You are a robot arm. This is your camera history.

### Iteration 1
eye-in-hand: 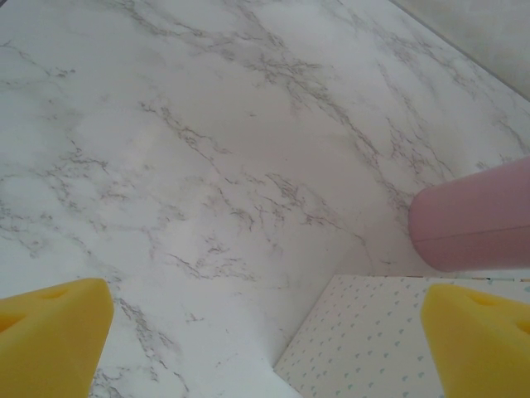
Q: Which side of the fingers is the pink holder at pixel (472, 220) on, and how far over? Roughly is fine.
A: 20 cm to the right

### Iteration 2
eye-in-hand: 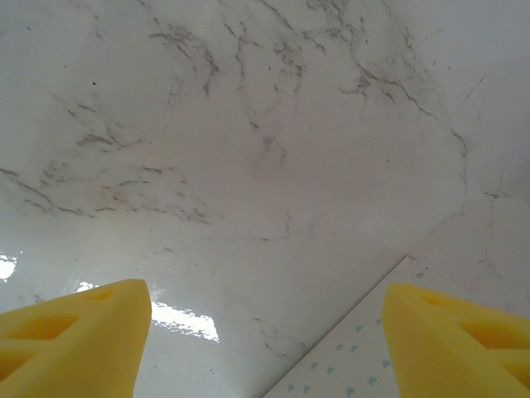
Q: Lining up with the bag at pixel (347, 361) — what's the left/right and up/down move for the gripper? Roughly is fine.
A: 4 cm to the right / 6 cm down

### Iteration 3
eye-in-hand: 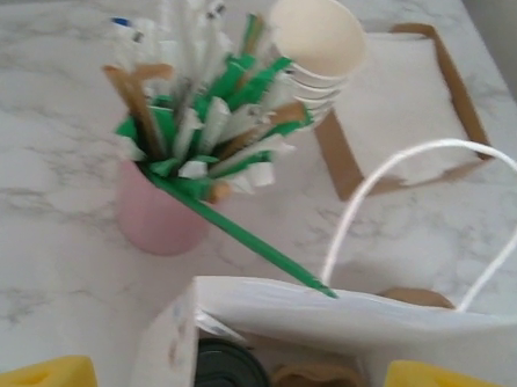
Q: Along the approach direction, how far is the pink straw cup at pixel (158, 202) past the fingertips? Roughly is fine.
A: 25 cm
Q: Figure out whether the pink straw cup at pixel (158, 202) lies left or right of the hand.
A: Left
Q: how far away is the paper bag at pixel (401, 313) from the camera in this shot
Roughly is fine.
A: 25 cm
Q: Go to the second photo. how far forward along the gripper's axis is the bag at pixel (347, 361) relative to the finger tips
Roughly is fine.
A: 2 cm
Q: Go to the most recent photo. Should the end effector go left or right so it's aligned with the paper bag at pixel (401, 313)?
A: Right
